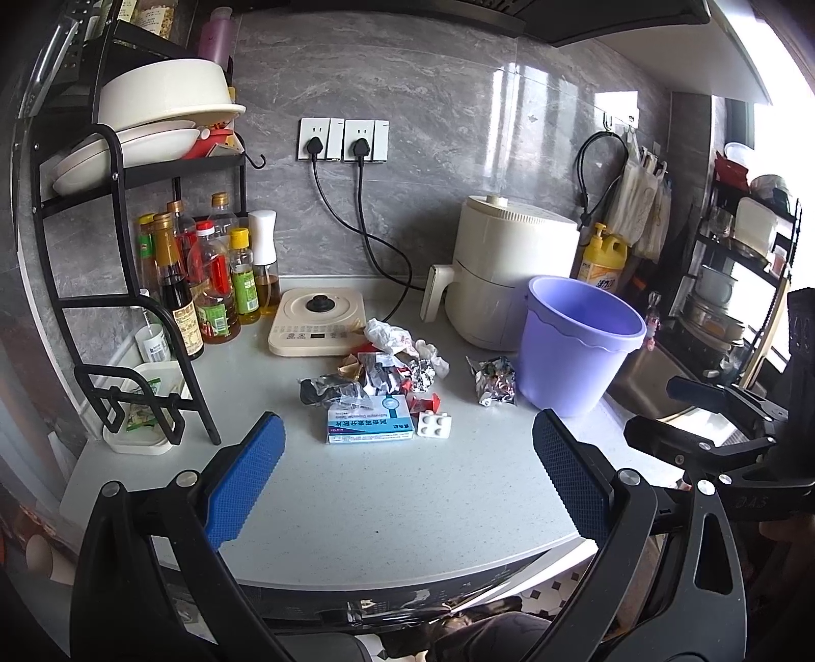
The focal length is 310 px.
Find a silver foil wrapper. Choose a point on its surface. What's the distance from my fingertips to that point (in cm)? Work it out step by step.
Where the fingertips would meet: pixel (406, 408), depth ≈ 13.1 cm
Silver foil wrapper: pixel (493, 376), depth ≈ 43.7 cm
Forward = object depth - fingertip depth = 43.7 - 13.1 = 30.6 cm
Right of the fingertips ≈ 12.6 cm
Down from the fingertips ≈ 3.7 cm
Distance = √(forward² + right² + down²) = √(30.6² + 12.6² + 3.7²) = 33.3 cm
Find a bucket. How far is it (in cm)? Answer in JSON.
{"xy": [581, 332], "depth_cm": 33.4}
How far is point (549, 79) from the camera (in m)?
0.50
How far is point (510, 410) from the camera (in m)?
0.44
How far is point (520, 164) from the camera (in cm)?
60.9
